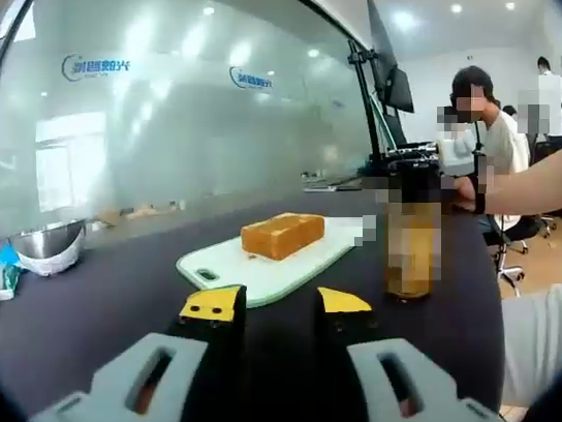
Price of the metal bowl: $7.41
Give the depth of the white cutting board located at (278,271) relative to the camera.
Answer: 9.5 inches.
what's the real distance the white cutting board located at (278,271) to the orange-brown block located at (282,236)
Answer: 2.0 inches.
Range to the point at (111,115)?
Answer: 17.6 inches.
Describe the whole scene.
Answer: A gripper with yellow-tipped jaws faces a dark table beside a glass wall. On the table are a white board holding a brown, bread-like block, a metal bowl and a container of amber liquid. People are visible on the right side of the room.
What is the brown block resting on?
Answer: A white cutting board
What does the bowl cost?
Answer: $7.41
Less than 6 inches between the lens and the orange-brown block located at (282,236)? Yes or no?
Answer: No.
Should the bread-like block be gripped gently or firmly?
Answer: Gently
